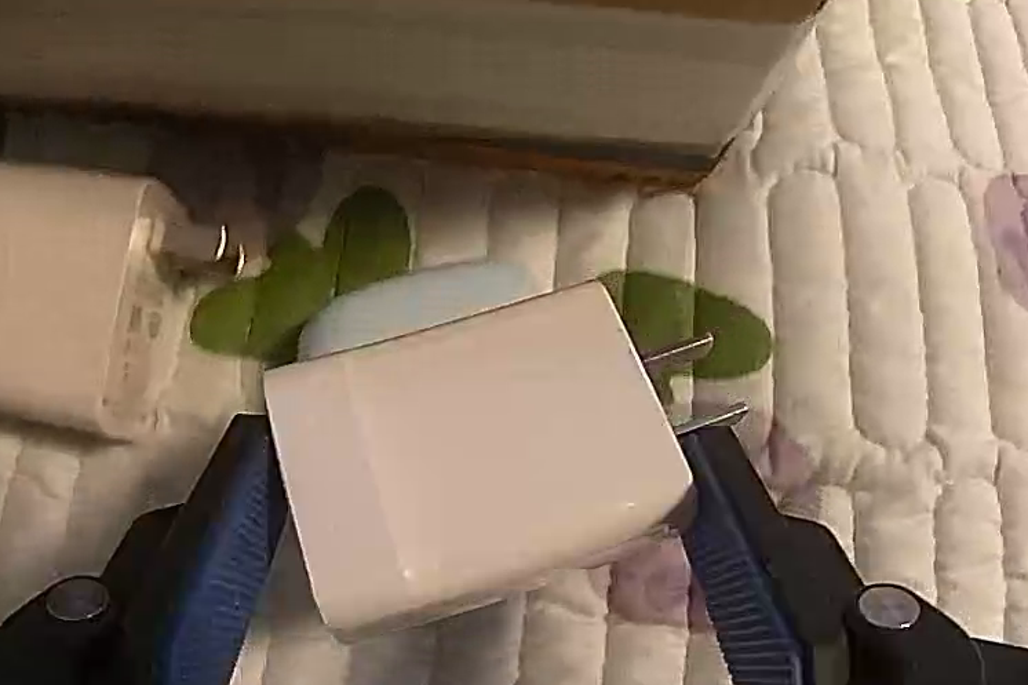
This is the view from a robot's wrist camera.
What width must the gripper clear to close on the white plug adapter at <478, 463> (centimeters)? Return JSON. -> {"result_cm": 5.0}
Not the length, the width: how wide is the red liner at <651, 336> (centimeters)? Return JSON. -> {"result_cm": null}
